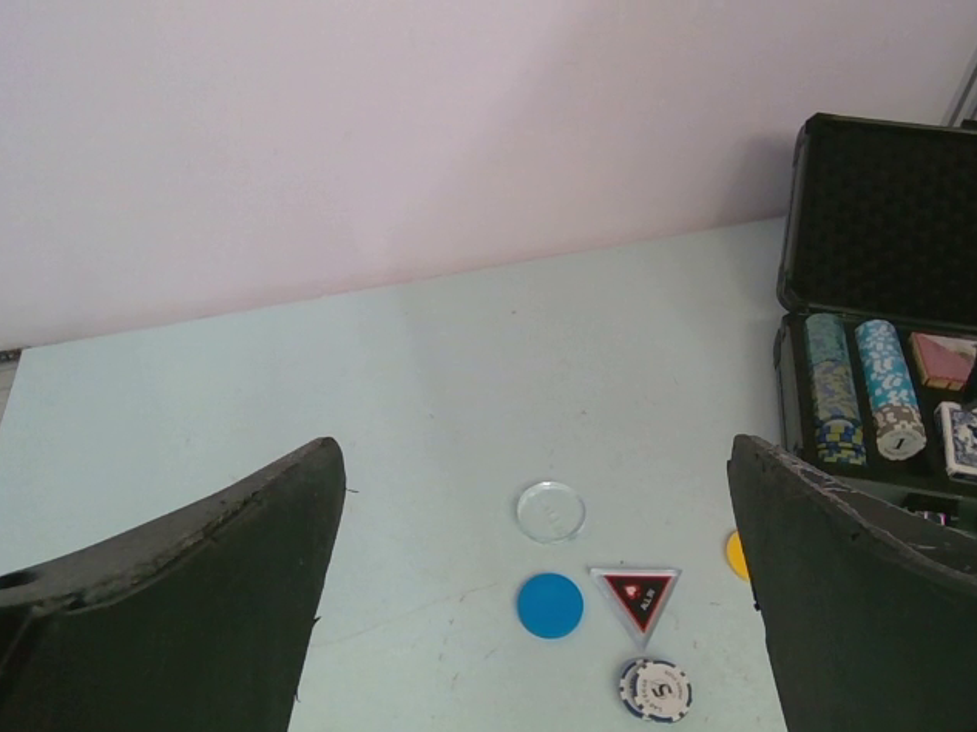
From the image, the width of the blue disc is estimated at 4.9 cm.
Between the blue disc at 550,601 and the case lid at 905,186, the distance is 54.0 cm.
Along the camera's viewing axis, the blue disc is 50.1 cm out.
